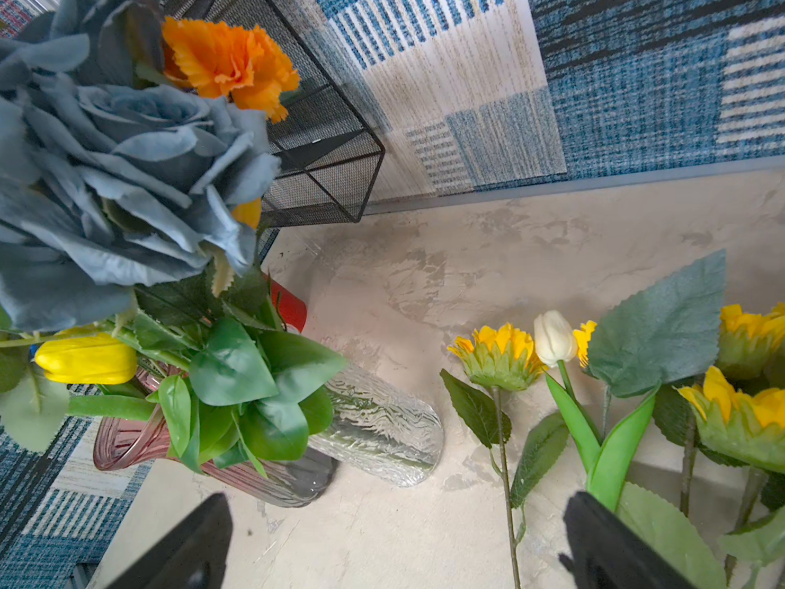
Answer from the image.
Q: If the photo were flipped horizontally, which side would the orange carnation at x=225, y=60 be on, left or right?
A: Right
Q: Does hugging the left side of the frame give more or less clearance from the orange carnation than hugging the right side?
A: Less
